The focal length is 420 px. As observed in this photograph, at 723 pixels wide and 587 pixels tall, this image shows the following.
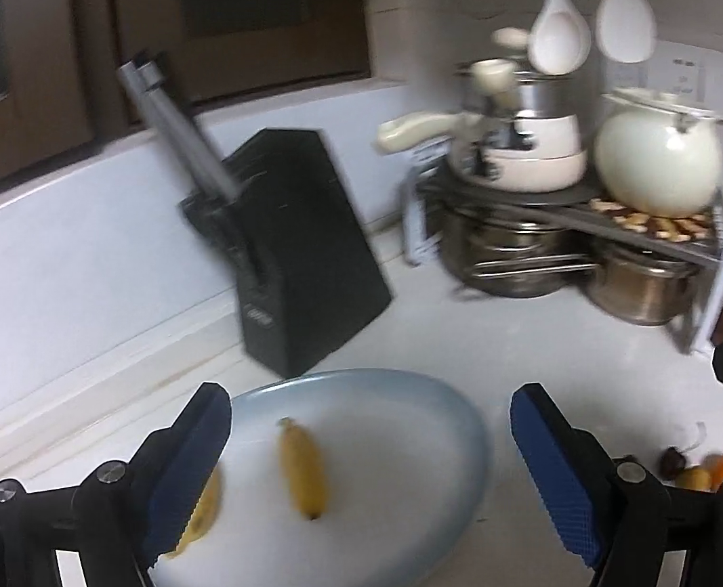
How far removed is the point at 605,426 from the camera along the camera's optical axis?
1.047 feet

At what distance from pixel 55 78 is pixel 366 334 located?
42.7cm

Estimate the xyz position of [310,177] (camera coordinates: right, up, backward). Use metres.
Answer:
(-0.044, 0.099, -0.346)

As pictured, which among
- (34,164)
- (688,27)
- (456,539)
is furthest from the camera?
(688,27)

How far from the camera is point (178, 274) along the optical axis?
0.412 meters

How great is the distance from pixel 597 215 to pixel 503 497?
0.302 m

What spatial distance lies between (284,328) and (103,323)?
194 mm

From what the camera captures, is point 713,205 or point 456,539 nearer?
point 456,539

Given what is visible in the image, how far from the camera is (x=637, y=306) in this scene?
412mm

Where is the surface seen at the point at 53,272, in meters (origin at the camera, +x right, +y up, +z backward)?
(-0.291, 0.016, -0.314)

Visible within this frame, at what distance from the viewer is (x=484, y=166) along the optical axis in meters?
0.443

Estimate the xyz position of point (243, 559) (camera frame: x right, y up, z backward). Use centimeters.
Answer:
(-8.7, -19.7, -25.3)

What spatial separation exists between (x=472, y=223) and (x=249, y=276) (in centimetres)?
26.6

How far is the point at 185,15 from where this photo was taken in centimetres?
35.8

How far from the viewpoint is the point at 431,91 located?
21.68 inches

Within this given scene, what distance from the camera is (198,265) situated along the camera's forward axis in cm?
42.5

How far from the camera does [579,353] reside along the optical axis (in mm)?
403

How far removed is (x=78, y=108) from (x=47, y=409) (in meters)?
0.302

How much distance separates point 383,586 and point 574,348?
0.318 metres

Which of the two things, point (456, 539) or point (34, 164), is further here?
point (34, 164)

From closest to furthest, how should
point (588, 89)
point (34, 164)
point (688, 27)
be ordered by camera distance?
1. point (34, 164)
2. point (688, 27)
3. point (588, 89)

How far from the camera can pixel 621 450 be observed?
0.964ft

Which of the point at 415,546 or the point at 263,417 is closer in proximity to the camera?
the point at 415,546
